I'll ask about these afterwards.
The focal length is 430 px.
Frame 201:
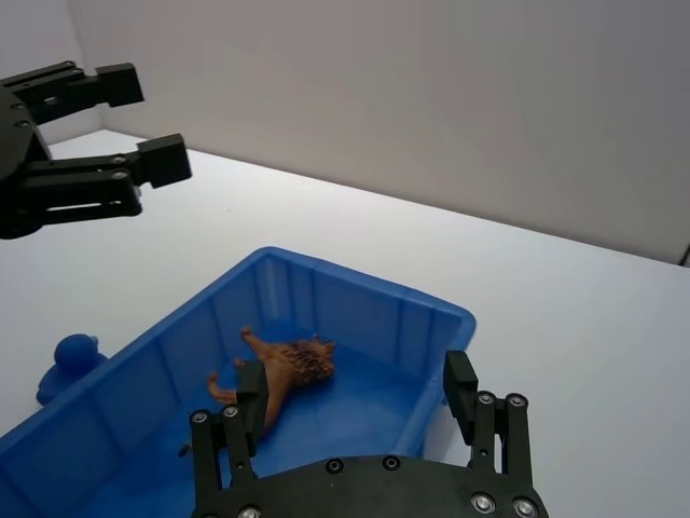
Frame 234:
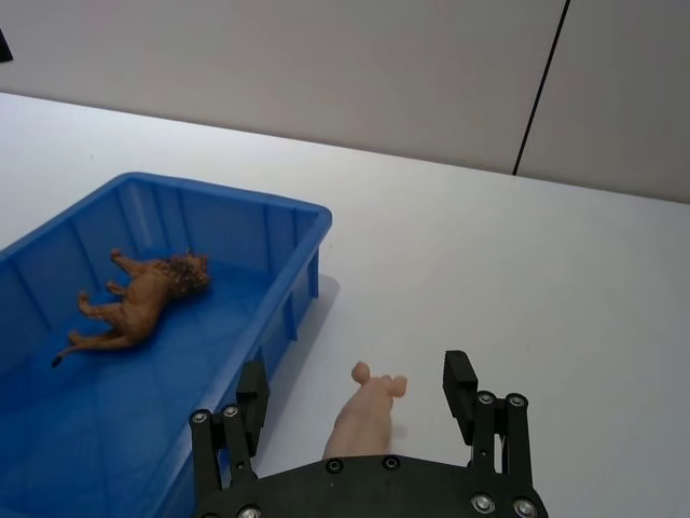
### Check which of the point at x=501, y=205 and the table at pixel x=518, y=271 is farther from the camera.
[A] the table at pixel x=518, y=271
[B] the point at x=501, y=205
B

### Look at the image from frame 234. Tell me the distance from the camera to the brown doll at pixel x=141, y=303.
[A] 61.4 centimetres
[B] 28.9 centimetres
B

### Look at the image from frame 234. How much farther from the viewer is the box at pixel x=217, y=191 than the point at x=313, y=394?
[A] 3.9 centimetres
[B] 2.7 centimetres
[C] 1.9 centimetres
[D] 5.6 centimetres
D

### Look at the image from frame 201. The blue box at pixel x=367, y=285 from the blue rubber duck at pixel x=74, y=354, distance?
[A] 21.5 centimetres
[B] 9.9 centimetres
A

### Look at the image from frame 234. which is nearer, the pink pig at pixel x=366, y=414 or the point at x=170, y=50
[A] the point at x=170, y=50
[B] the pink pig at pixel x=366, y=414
B

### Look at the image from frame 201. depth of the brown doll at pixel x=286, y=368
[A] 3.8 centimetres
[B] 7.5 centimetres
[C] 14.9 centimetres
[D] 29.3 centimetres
D

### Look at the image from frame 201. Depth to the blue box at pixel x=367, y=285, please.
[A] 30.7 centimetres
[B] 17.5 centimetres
A

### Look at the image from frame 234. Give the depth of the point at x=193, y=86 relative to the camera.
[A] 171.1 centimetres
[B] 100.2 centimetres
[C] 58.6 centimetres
C

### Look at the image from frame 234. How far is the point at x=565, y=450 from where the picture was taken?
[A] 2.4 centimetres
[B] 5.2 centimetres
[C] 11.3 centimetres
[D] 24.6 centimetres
D

